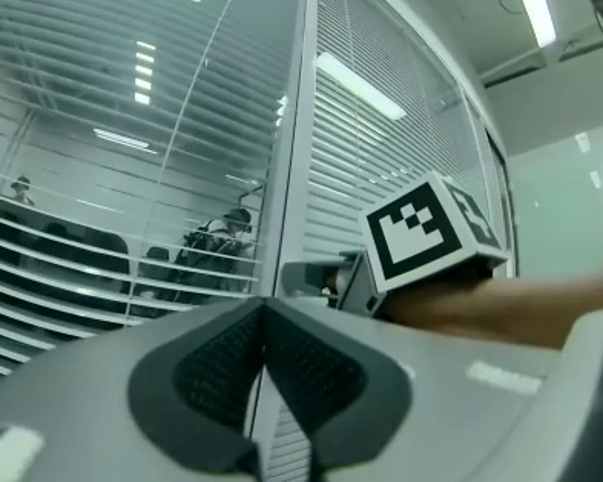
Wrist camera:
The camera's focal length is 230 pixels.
est. distance the surface at 263,398 to the post at pixel 298,135 = 14.9 inches
the surface at 66,246-to-surface at 174,8 depth gap = 1.9 inches
distance camera to the post at pixel 298,135 = 13.0 inches
the surface at 336,186 range from camera = 15.8 inches
dist the surface at 336,186 to the surface at 174,8 = 17.0 inches
farther object (the surface at 143,131 | the surface at 263,398) = The surface at 263,398
d_depth(the surface at 422,28, the surface at 270,243) = 22.5 inches
the surface at 66,246 to the surface at 422,28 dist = 64.7 inches
